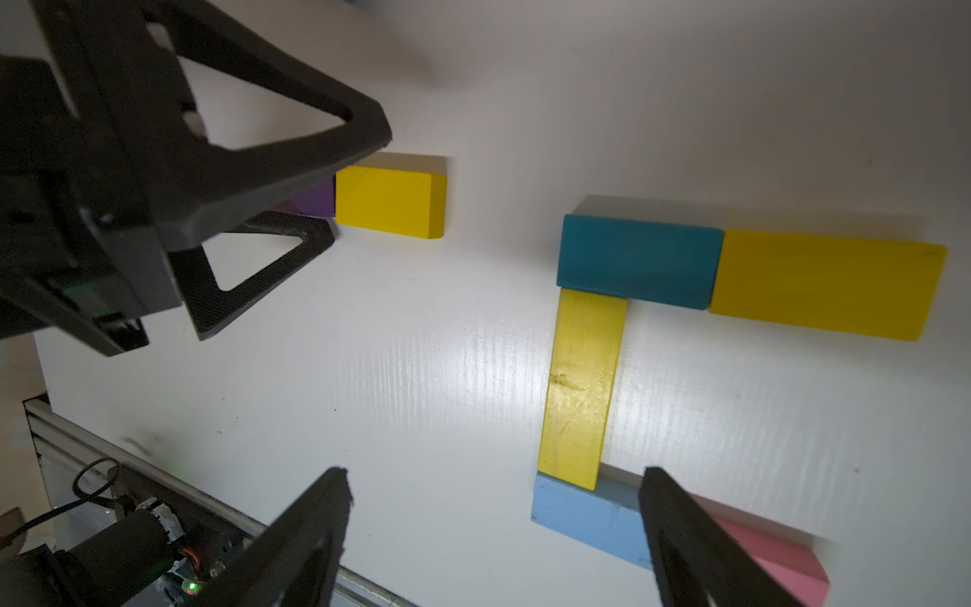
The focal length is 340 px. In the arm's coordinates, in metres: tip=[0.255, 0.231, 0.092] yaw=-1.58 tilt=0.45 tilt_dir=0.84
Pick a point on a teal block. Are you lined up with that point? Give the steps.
Teal block: at (635, 260)
Where the gripper would land: (545, 385)
Offset right in the image ~ 0.036 m
Offset up in the image ~ 0.057 m
Image right, in the arm's axes = (cos(yaw), sin(yaw)) = (cos(-1.58), sin(-1.58)) = (-0.009, -1.000)
Image up, in the arm's axes = (-sin(yaw), cos(yaw)) = (1.000, -0.009)
Move = offset right * image right + offset up * image up = 0.036 * (-0.009, -1.000) + 0.057 * (1.000, -0.009) = (0.057, -0.037) m
New position = tip + move = (0.255, 0.231) + (0.057, -0.037) = (0.312, 0.194) m
Distance to move = sqrt(0.057**2 + (-0.037)**2) = 0.068 m
Lined up (within 0.02 m)? 0.068 >= 0.02, so no
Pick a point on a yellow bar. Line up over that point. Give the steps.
Yellow bar: at (579, 389)
Where the gripper would land: (545, 385)
Offset right in the image ~ 0.017 m
Offset up in the image ~ 0.001 m
Image right, in the arm's axes = (cos(yaw), sin(yaw)) = (cos(-1.58), sin(-1.58)) = (-0.009, -1.000)
Image up, in the arm's axes = (-sin(yaw), cos(yaw)) = (1.000, -0.009)
Move = offset right * image right + offset up * image up = 0.017 * (-0.009, -1.000) + 0.001 * (1.000, -0.009) = (0.001, -0.017) m
New position = tip + move = (0.255, 0.231) + (0.001, -0.017) = (0.256, 0.214) m
Distance to move = sqrt(0.001**2 + (-0.017)**2) = 0.017 m
Lined up before the move (within 0.02 m)? 0.017 < 0.02, so yes
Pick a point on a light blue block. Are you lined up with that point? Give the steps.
Light blue block: at (583, 513)
Where the gripper would land: (545, 385)
Offset right in the image ~ 0.022 m
Offset up in the image ~ -0.057 m
Image right, in the arm's axes = (cos(yaw), sin(yaw)) = (cos(-1.58), sin(-1.58)) = (-0.009, -1.000)
Image up, in the arm's axes = (-sin(yaw), cos(yaw)) = (1.000, -0.009)
Move = offset right * image right + offset up * image up = 0.022 * (-0.009, -1.000) + (-0.057) * (1.000, -0.009) = (-0.057, -0.021) m
New position = tip + move = (0.255, 0.231) + (-0.057, -0.021) = (0.198, 0.210) m
Distance to move = sqrt((-0.057)**2 + (-0.021)**2) = 0.061 m
Lined up (within 0.02 m)? 0.061 >= 0.02, so no
